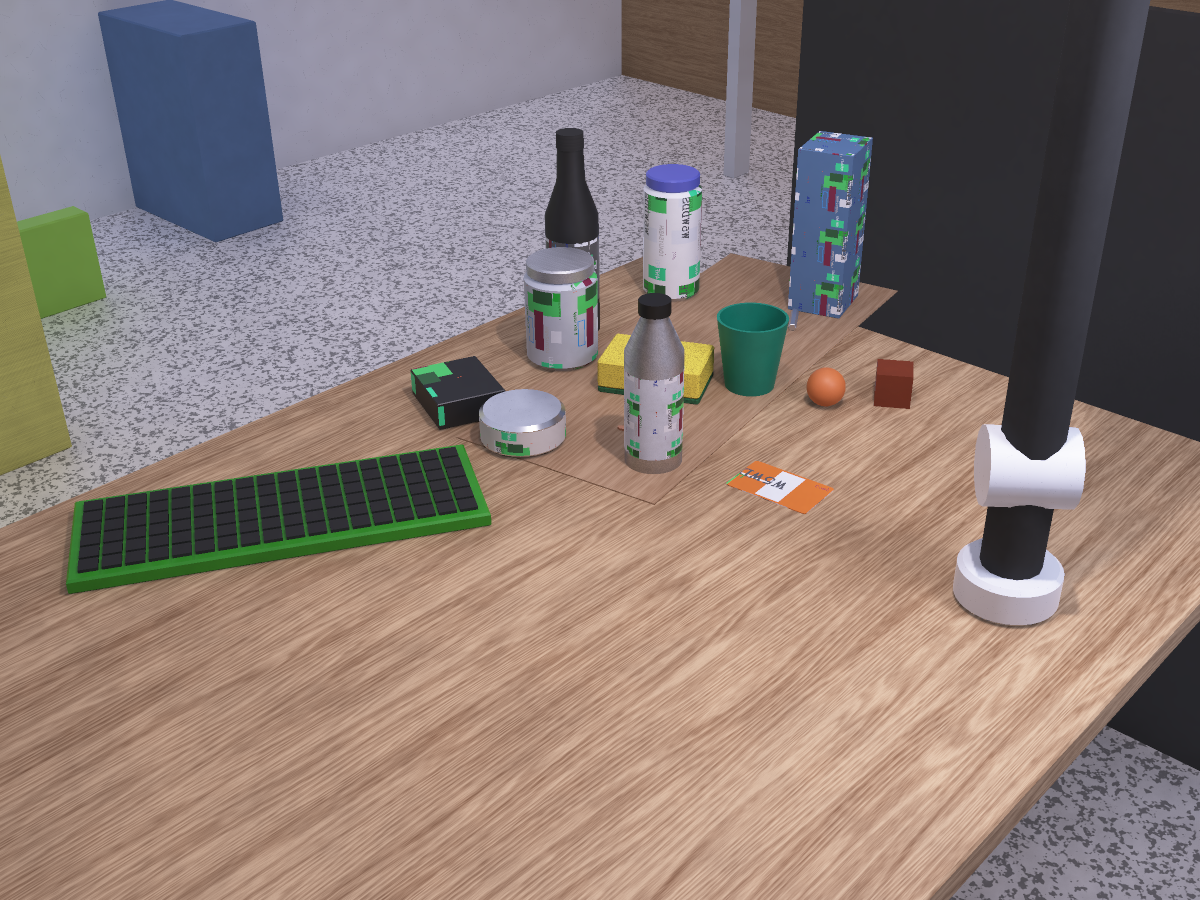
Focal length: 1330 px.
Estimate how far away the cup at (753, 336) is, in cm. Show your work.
Real size ≈ 10.0 cm
Edge pixels: (753, 303), (753, 395)
Apparent size = 395 - 303 = 92 px
Depth = focal length · real size / apparent size = 1330 · 10.0 / 92 = 144.6 cm
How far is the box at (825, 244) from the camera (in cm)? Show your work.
Real size ≈ 20.7 cm
Edge pixels: (819, 314), (836, 133)
Apparent size = √((836 - 819)² + (314 - 133)²) = 182 px
Depth = focal length · real size / apparent size = 1330 · 20.7 / 182 = 151.3 cm
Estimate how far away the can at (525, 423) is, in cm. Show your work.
Real size ≈ 8.3 cm
Edge pixels: (479, 423), (565, 423)
Apparent size = 565 - 479 = 86 px
Depth = focal length · real size / apparent size = 1330 · 8.3 / 86 = 128.4 cm
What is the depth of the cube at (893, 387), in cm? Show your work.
Real size ≈ 4.8 cm
Edge pixels: (892, 407), (895, 360)
Apparent size = √((895 - 892)² + (407 - 360)²) = 47 px
Depth = focal length · real size / apparent size = 1330 · 4.8 / 47 = 135.8 cm
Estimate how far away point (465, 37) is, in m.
4.46
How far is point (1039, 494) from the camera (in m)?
1.00
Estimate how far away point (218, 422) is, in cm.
272.6
